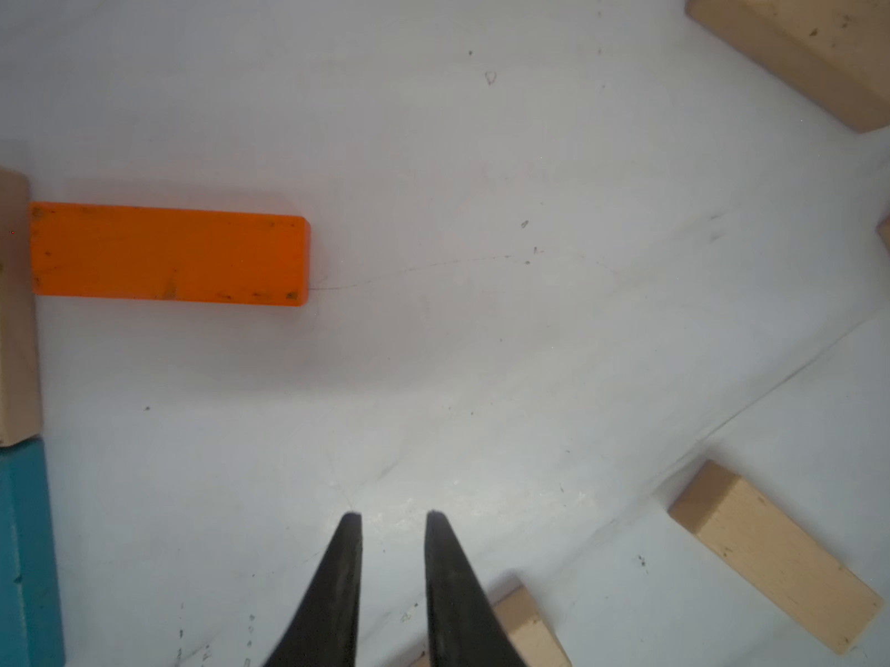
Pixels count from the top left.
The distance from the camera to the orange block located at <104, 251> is 0.125 m.
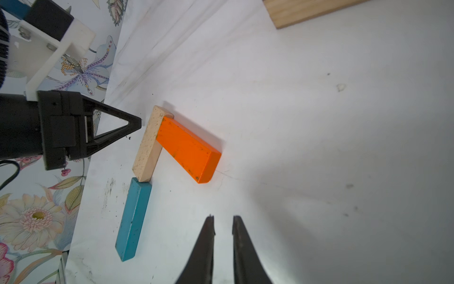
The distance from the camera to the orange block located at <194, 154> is 0.140 m.
